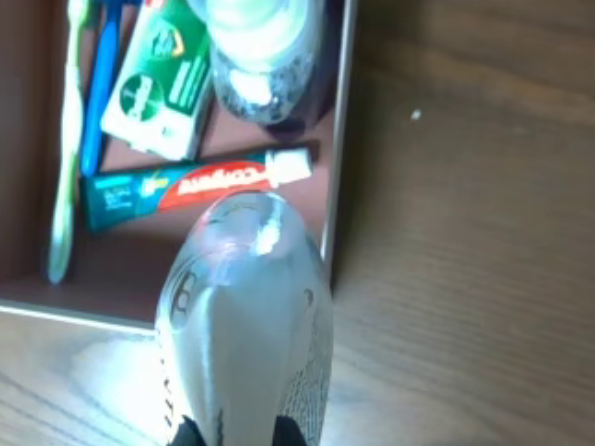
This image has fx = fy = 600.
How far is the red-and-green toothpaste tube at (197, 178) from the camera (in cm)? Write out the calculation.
True span ≈ 14.2 cm
Opposite edges: (85, 206), (309, 151)
Span in the image = √((309 - 85)² + (206 - 151)²) = 231 px
Depth = focal length × true span / span in the image = 600 × 14.2 / 231 = 36.9 cm
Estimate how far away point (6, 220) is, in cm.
35.8
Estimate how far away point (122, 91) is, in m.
0.338
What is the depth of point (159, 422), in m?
0.386
